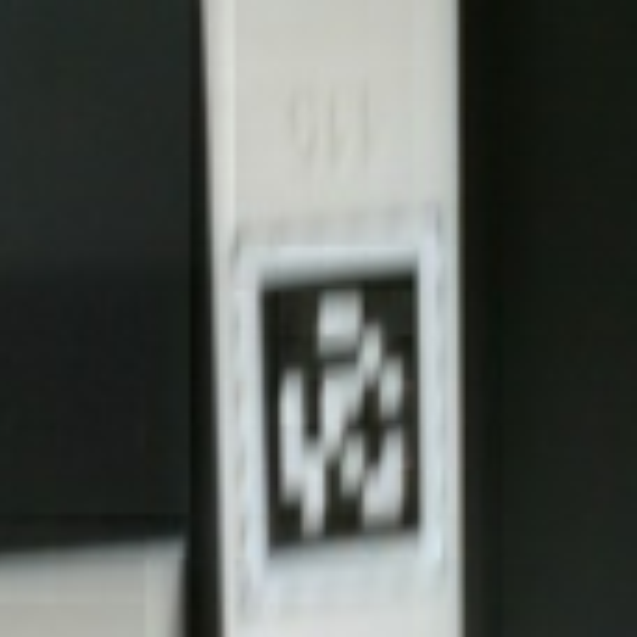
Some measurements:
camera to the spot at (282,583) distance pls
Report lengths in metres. Depth: 0.111 metres.
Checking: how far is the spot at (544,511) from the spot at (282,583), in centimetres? Roughly 5.3 centimetres in a straight line.
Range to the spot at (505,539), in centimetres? The depth is 14.4 centimetres.
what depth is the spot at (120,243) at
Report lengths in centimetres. The depth is 13.7 centimetres.
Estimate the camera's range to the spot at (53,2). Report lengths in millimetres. 133 millimetres, roughly.
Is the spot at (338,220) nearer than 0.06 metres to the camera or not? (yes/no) No
